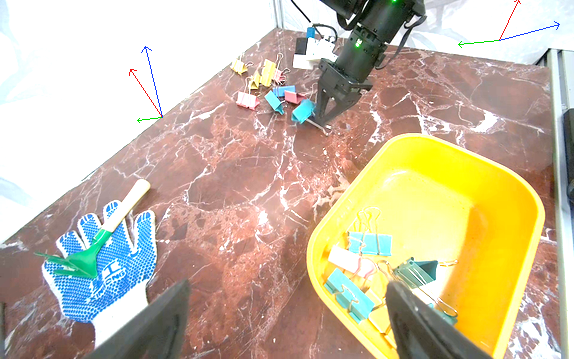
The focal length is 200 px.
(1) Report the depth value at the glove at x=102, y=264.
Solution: 29.2 cm
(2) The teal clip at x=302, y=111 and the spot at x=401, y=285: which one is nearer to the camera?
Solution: The spot at x=401, y=285
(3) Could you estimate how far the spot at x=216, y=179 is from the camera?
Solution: 36.0 cm
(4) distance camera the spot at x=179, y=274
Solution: 27.7 cm
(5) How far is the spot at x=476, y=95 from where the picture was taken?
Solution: 39.7 cm
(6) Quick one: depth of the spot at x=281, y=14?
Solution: 71.4 cm
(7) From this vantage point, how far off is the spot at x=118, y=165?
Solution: 41.0 cm
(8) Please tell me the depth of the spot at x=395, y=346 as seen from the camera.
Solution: 20.5 cm
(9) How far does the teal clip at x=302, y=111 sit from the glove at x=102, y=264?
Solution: 39.7 cm
